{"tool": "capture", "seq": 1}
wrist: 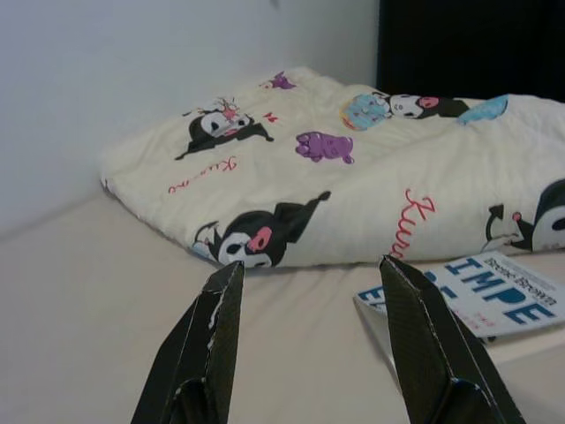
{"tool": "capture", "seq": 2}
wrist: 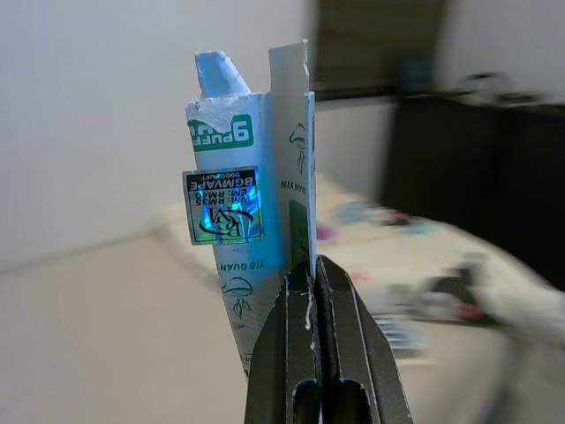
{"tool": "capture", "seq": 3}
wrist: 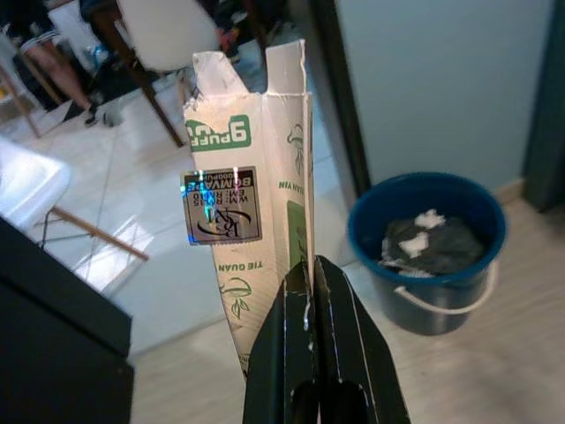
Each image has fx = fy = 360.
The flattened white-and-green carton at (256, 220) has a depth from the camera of 5.0 inches.
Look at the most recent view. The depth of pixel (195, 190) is 4.8 inches.
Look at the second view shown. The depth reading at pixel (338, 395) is 2.7 inches.
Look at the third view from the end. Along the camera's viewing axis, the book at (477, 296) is 15.8 inches out.
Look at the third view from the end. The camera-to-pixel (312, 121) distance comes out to 31.7 inches.
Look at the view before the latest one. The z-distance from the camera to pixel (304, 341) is 2.9 inches.
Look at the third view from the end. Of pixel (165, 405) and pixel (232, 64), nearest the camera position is pixel (165, 405).
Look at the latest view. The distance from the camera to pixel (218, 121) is 4.8 inches.
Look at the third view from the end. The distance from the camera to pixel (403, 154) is 20.6 inches.
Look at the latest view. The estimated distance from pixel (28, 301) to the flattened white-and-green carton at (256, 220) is 34.7 inches.
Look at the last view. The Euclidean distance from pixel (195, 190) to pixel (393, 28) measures 24.2 inches.
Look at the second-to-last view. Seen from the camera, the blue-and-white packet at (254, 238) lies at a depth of 4.5 inches.
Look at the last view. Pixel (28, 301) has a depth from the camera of 31.0 inches.
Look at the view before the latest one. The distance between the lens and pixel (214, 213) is 4.4 inches.
